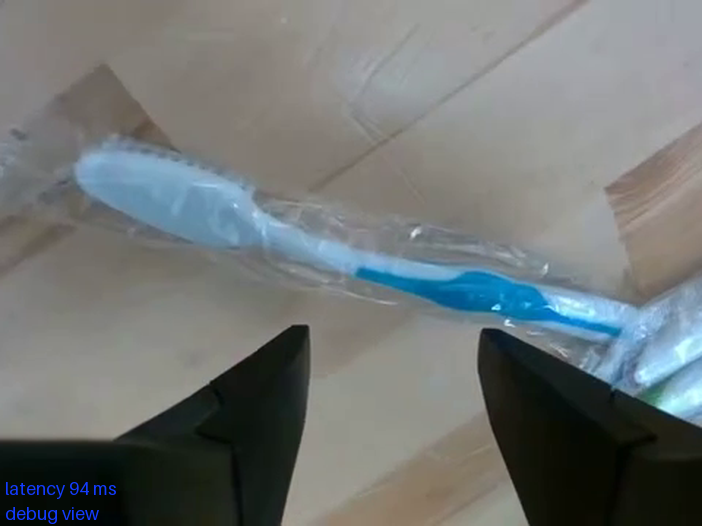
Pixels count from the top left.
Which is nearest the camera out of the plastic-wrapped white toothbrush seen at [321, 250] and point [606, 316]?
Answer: The plastic-wrapped white toothbrush seen at [321, 250].
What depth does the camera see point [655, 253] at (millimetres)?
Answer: 136 millimeters.
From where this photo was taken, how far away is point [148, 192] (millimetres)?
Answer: 95 millimeters.
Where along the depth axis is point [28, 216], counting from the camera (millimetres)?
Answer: 93 millimeters.
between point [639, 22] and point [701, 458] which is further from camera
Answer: Point [639, 22].
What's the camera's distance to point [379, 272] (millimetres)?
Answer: 113 millimeters.
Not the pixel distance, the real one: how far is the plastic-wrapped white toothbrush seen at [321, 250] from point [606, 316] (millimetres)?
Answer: 85 millimeters.
